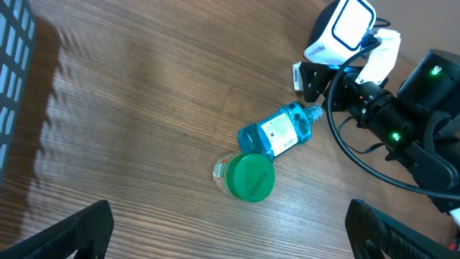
claw tip to the blue mouthwash bottle @ (269, 137) distance (metres)	0.301
